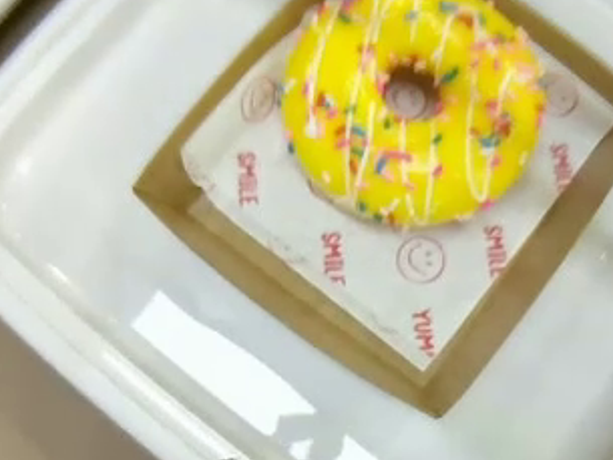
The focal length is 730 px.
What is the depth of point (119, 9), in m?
0.25
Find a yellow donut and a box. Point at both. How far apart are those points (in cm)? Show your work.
Yellow donut: pixel (439, 167), depth ~ 24.1 cm
Box: pixel (431, 386), depth ~ 24.7 cm
Difference across the image ~ 7.4 cm
Depth difference = 24.7 - 24.1 = 0.6 cm
Straight-line distance = sqrt(difference across the image**2 + depth difference**2) = sqrt(7.4**2 + 0.6**2) = 7.4 cm
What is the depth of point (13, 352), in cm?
25.0
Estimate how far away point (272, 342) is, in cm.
25.4
